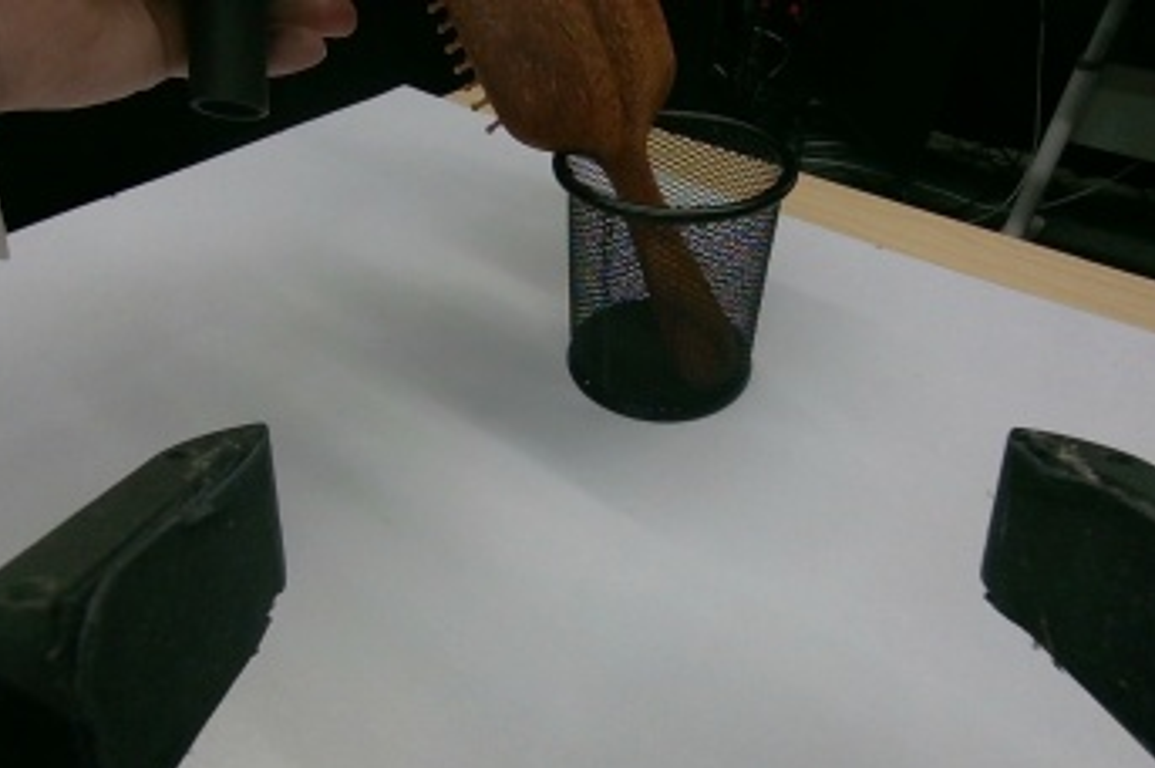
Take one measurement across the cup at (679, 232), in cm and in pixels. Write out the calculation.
Physical size ≈ 12.6 cm
Edge pixels: (670, 112), (695, 414)
Size in pixels = sqrt((695 - 670)^2 + (414 - 112)^2) = 303 px
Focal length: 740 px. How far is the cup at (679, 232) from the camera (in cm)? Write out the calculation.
Depth = focal length * physical size / size in pixels = 740 * 12.6 / 303 = 30.8 cm
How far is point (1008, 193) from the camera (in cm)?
171.4
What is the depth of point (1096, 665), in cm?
7.2
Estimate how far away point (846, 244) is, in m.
0.411
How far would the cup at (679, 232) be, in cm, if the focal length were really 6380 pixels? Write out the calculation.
Depth = focal length * physical size / size in pixels = 6380 * 12.6 / 303 = 265.3 cm
